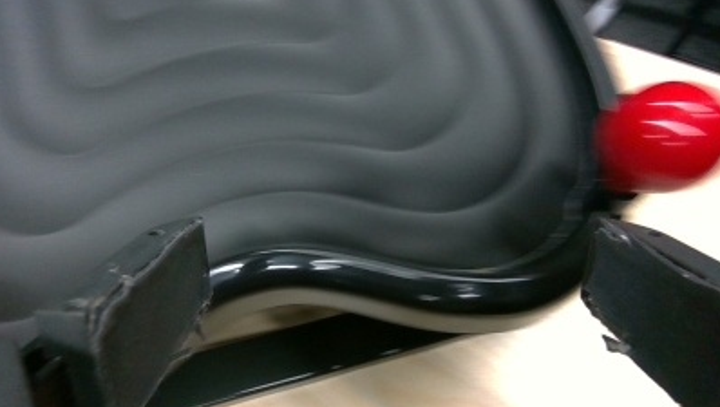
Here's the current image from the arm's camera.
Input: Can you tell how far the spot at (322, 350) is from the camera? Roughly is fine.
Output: 0.21 m
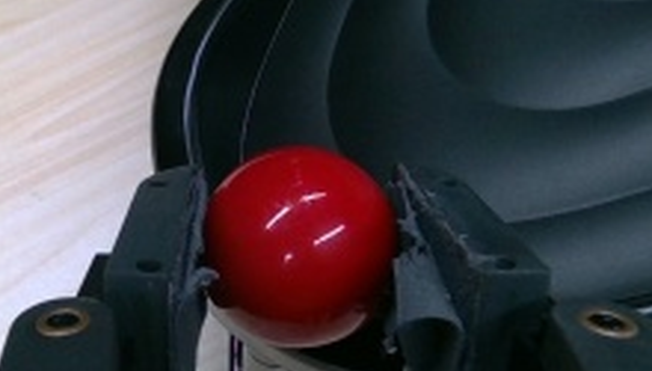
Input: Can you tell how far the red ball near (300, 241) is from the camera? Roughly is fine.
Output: 0.09 m
